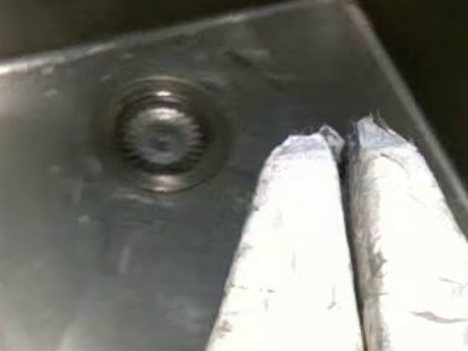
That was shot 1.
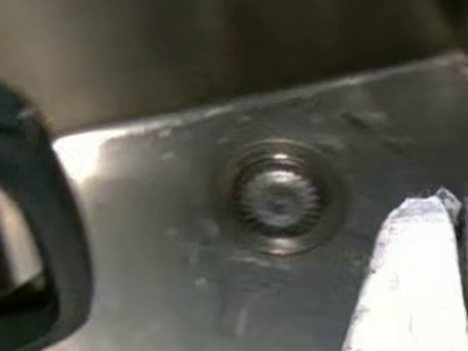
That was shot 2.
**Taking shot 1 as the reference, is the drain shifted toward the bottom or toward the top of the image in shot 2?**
Toward the bottom.

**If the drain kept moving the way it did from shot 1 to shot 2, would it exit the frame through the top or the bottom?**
The bottom.

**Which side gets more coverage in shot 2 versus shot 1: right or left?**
Left.

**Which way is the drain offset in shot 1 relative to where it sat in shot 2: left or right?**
Left.

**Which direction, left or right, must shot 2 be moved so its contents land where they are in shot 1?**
Left.

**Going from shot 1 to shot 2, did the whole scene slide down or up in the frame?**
Down.

